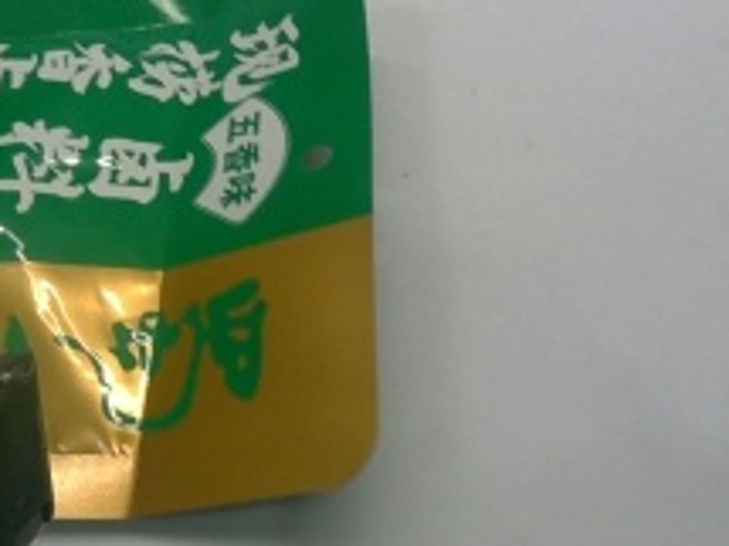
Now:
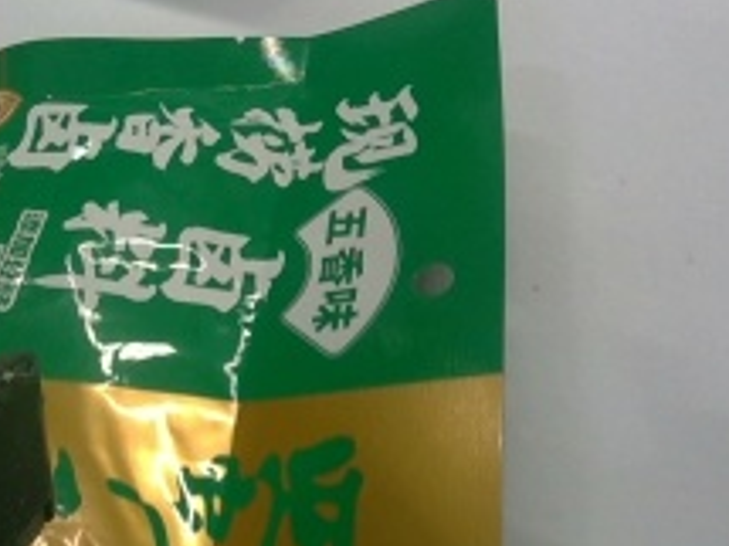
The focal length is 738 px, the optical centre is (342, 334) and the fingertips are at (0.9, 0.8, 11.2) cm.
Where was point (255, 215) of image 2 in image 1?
[166, 126]
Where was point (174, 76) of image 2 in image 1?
[84, 20]
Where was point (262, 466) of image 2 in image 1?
[185, 313]
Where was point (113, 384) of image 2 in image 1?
[53, 263]
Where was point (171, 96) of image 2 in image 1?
[83, 36]
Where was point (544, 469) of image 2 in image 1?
[416, 305]
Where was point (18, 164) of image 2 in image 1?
out of view
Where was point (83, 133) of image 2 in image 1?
[6, 68]
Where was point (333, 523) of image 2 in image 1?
[245, 342]
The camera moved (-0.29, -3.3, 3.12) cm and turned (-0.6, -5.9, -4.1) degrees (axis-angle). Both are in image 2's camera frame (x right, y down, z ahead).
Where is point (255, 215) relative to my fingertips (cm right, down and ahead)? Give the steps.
In image 1: (166, 126)
Lens distortion: small
With the camera's turn undone = (166, 126) rotated by (0.6, 5.9, 4.1) degrees = (259, 112)
Shift in y = 112 - 215 = -103 px
Pixels from centre = 112 - 334 = -222 px
Depth = (focal length · move down - pixels from centre · move ahead) / shift = (738 · (-3.3) - (-222) · 3.12) / (-103) = (-2435.4 - (-692.64)) / (-103) = -1742.76 / (-103) = 16.9 cm
Right of the camera = (x - centre x) · depth / focal length = (255 - 342) · 16.9 / 738 = -2.0 cm
Down from the camera = (y - centre y) · depth / focal length = (215 - 334) · 16.9 / 738 = -2.7 cm
Offset = (right, down, depth) - fingertips = (-2.0, -2.7, 16.9) - (0.9, 0.8, 11.2) = (-2.9, -3.5, 5.7) cm
Would the fingertips close on that exact spot? no
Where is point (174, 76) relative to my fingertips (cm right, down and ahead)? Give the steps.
In image 1: (84, 20)
Lens distortion: small
With the camera's turn undone = (84, 20) rotated by (0.6, 5.9, 4.1) degrees = (188, 5)
Shift in y = 5 - 76 = -71 px
Pixels from centre = 5 - 334 = -329 px
Depth = (focal length · move down - pixels from centre · move ahead) / shift = (738 · (-3.3) - (-329) · 3.12) / (-71) = (-2435.4 - (-1026.48)) / (-71) = -1408.92 / (-71) = 19.8 cm
Right of the camera = (x - centre x) · depth / focal length = (174 - 342) · 19.8 / 738 = -4.5 cm
Down from the camera = (y - centre y) · depth / focal length = (76 - 334) · 19.8 / 738 = -6.9 cm
Offset = (right, down, depth) - fingertips = (-4.5, -6.9, 19.8) - (0.9, 0.8, 11.2) = (-5.4, -7.7, 8.6) cm
Would the fingertips close on that exact spot? no
